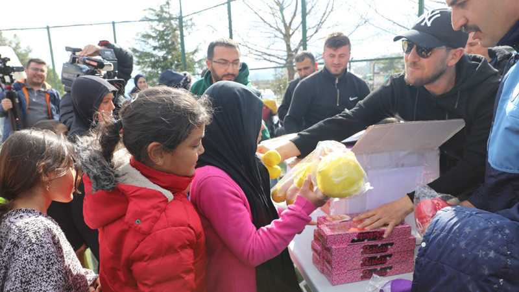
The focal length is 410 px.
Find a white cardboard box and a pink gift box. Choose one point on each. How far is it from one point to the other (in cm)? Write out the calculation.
White cardboard box: at (398, 161), depth ≈ 153.9 cm
Pink gift box: at (357, 235), depth ≈ 129.7 cm
Gap in the image plane ≈ 30.6 cm
Depth gap = 153.9 - 129.7 = 24.2 cm
Distance = √(gap in the image plane² + depth gap²) = √(30.6² + 24.2²) = 39.0 cm
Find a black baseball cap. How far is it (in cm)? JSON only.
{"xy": [435, 31], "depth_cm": 173.2}
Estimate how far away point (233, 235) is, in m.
1.220
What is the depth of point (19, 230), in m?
1.203
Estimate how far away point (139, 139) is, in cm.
119.4
